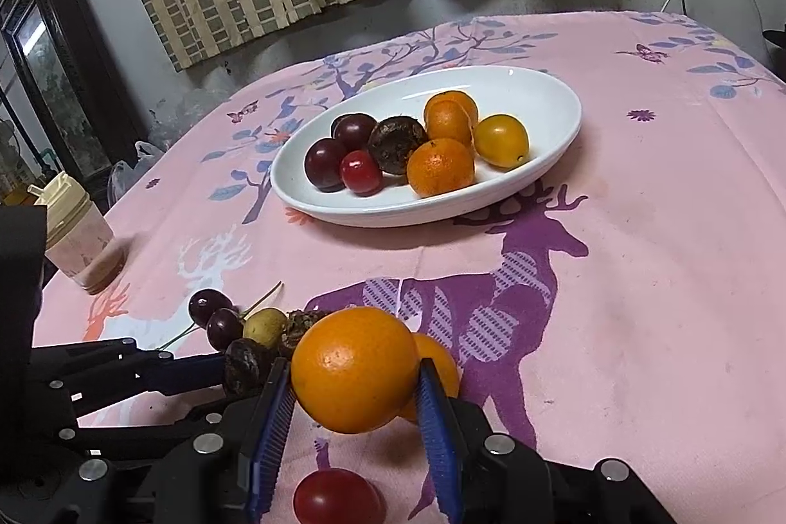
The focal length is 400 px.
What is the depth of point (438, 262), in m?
0.22
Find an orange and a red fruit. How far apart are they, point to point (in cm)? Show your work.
Orange: at (354, 364), depth ≈ 10.3 cm
Red fruit: at (361, 175), depth ≈ 27.8 cm
Offset in the image plane ≈ 9.3 cm
Depth offset = 27.8 - 10.3 = 17.5 cm
Straight-line distance = sqrt(offset in the image plane^2 + depth offset^2) = sqrt(9.3^2 + 17.5^2) = 19.8 cm
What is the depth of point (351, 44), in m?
1.07
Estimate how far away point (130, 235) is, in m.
0.43
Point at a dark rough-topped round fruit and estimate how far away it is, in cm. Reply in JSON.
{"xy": [397, 137], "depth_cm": 25.7}
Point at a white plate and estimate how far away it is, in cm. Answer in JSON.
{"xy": [540, 99], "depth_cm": 29.2}
